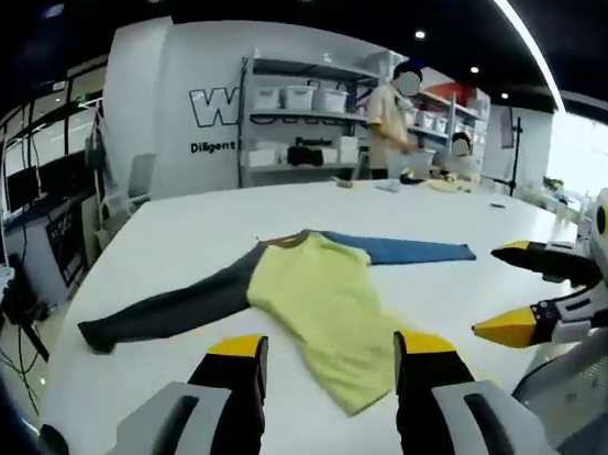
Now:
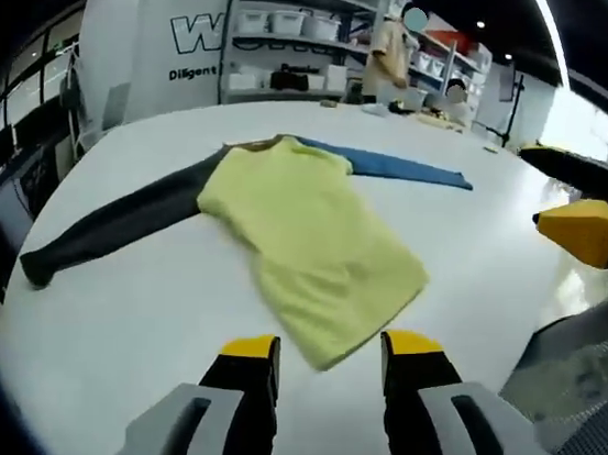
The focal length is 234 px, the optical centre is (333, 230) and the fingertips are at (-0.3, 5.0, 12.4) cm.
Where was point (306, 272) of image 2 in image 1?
[340, 355]
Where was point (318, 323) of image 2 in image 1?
[348, 387]
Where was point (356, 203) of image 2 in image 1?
[375, 295]
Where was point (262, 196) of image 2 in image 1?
[301, 294]
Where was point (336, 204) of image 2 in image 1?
[360, 297]
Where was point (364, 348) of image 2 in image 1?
[382, 401]
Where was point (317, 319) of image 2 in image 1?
[347, 384]
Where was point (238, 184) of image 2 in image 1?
[278, 280]
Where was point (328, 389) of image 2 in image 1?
[354, 430]
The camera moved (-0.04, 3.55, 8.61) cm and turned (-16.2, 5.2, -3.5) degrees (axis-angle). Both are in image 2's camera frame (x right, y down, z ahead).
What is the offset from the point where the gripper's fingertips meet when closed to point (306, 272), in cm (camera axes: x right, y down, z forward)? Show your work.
Match in image 1: (340, 355)
Lens distortion: too large to triangulate
Estimated depth: about 20.2 cm
Right of the camera = (x - centre x) * depth / focal length = (306 - 333) * 20.2 / 234 = -2.3 cm
Down from the camera = (y - centre y) * depth / focal length = (272 - 230) * 20.2 / 234 = 3.6 cm
Offset = (right, down, depth) - fingertips = (-2.3, 3.6, 20.2) - (-0.3, 5.0, 12.4) = (-2.0, -1.4, 7.8) cm
Between the fingers? no
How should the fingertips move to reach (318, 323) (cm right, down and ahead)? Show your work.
Match in image 1: (348, 387)
Lens distortion: too large to triangulate
Estimated depth: about 16.9 cm
Right of the camera: about -1.1 cm
Down from the camera: about 7.1 cm
Offset = (right, down, depth) - fingertips = (-1.1, 7.1, 16.9) - (-0.3, 5.0, 12.4) = (-0.8, 2.1, 4.5) cm
Between the fingers? no
